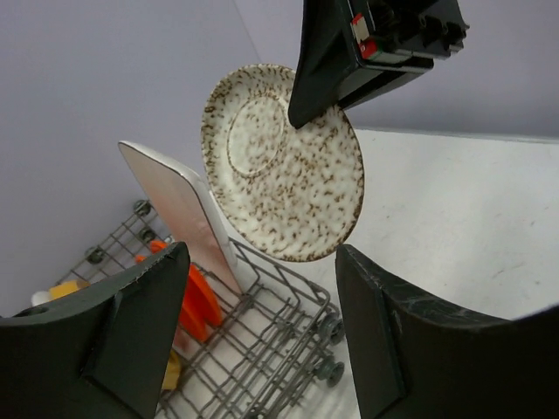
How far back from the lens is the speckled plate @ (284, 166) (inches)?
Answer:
Approx. 9.3 inches.
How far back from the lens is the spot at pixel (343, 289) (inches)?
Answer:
Approx. 5.2 inches.
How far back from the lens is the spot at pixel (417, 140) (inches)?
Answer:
Approx. 23.4 inches.
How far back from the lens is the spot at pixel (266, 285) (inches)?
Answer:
Approx. 20.3 inches.
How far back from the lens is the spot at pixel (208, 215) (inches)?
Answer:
Approx. 14.9 inches.
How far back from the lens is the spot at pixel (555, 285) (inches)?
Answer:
Approx. 14.2 inches.
